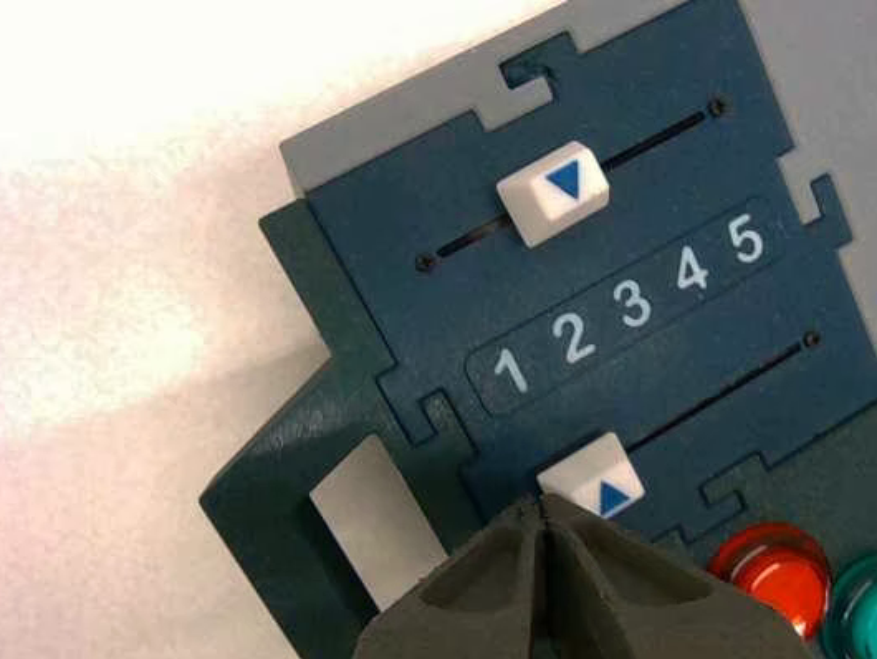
the on-screen vertical direction for getting the twin white knob to the bottom slider is down
Centring the bottom slider horizontally in the photo means moving it to the left.
